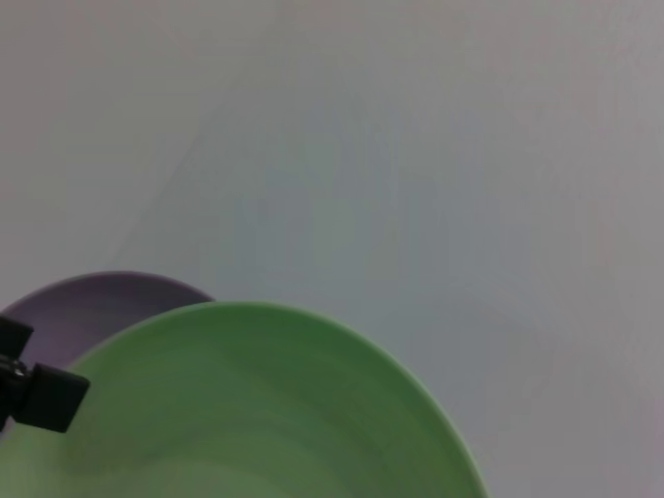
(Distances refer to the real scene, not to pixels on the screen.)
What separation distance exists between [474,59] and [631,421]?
364mm

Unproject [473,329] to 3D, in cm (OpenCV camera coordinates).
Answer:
(11.8, 6.9, 55.3)

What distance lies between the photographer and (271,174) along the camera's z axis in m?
0.618

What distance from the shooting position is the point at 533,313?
551 mm

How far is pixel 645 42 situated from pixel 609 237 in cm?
20.2

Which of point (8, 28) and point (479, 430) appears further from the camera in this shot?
point (8, 28)

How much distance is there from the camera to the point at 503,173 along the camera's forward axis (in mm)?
592

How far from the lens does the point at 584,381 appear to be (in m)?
0.526

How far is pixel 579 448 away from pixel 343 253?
256 millimetres

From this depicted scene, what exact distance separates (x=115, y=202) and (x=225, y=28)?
0.219 metres

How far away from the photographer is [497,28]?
0.637 m

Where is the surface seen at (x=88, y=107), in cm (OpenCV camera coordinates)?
(-25.6, -14.7, 64.9)

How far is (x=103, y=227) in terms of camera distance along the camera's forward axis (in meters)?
0.609

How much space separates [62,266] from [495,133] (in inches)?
16.92

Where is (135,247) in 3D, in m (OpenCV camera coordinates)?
(-0.194, -0.003, 0.603)

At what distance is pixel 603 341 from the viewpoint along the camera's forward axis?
53.5 cm

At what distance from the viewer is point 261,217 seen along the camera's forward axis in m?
0.604

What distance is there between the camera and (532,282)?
1.834ft

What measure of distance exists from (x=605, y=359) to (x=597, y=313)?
1.55 inches
